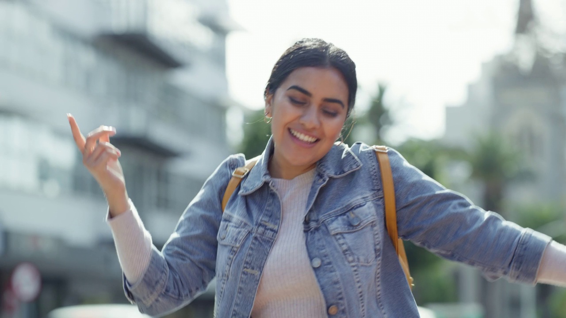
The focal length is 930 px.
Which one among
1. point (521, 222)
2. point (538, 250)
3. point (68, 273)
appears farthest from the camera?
point (521, 222)

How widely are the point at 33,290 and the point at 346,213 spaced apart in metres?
17.2

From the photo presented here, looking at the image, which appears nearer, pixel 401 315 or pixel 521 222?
pixel 401 315

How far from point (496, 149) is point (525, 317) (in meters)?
23.7

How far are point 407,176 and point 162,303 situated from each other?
86cm

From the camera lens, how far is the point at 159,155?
113ft

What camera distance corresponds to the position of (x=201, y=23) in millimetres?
39469

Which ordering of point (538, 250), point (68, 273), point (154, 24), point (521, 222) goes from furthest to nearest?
point (521, 222) → point (154, 24) → point (68, 273) → point (538, 250)

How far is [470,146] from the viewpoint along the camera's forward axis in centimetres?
4969

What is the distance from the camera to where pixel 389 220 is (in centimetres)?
280

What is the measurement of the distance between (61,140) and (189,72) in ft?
38.2

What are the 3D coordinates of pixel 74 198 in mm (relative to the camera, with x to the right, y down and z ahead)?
(-6268, 1174, 27906)

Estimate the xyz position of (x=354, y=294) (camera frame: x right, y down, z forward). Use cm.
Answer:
(21, 39, 266)

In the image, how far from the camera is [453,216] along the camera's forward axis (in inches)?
108

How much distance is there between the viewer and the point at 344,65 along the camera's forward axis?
2.87 m

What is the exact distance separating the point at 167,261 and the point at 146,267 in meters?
0.12

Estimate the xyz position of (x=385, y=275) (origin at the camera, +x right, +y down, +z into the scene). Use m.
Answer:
(0.31, 0.35, 2.77)

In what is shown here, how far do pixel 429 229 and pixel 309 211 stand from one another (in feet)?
1.21

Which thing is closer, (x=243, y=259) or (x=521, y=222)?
(x=243, y=259)

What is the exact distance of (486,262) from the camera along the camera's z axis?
2.75 metres

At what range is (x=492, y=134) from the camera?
4666 cm

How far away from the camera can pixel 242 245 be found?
9.37 ft
